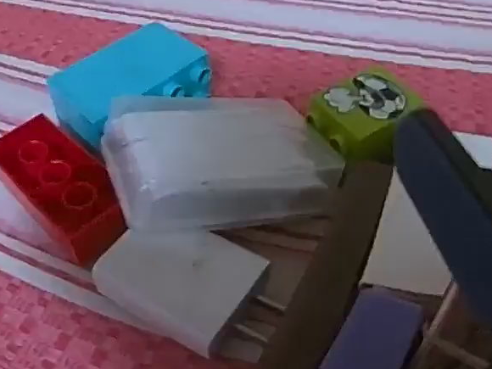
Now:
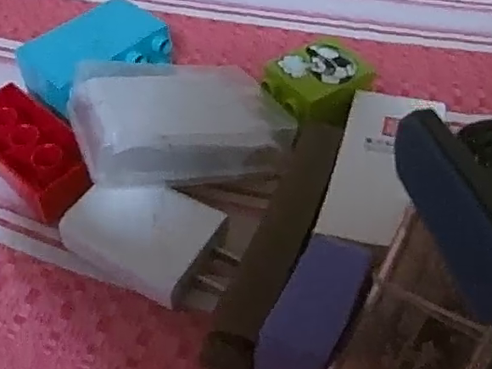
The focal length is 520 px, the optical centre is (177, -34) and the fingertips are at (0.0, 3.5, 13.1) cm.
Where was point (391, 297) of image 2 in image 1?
[441, 353]
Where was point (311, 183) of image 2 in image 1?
[360, 225]
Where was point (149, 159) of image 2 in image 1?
[189, 204]
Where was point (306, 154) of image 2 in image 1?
[354, 194]
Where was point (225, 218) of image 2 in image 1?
[268, 264]
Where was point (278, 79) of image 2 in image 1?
[324, 112]
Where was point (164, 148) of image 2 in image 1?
[204, 192]
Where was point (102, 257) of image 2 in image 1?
[137, 303]
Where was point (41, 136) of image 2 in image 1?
[74, 173]
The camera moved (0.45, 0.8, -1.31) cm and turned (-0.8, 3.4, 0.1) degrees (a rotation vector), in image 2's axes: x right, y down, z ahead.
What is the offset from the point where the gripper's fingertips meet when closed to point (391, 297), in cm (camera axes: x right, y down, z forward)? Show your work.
In image 1: (441, 353)
Lens distortion: too large to triangulate
Estimated depth ~ 9.9 cm
Right of the camera ~ 5.2 cm
Down from the camera ~ 8.0 cm
From the fingertips = (right, down, depth) - fingertips = (5.2, 8.0, 9.9) - (0.0, 3.5, 13.1) = (5.2, 4.5, -3.2) cm
Between the fingers? no
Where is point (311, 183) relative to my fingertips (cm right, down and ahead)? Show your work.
In image 1: (360, 225)
Lens distortion: too large to triangulate
Estimated depth ~ 16.3 cm
Right of the camera ~ 4.6 cm
Down from the camera ~ 7.4 cm
From the fingertips = (right, down, depth) - fingertips = (4.6, 7.4, 16.3) - (0.0, 3.5, 13.1) = (4.6, 3.9, 3.2) cm
Between the fingers? no
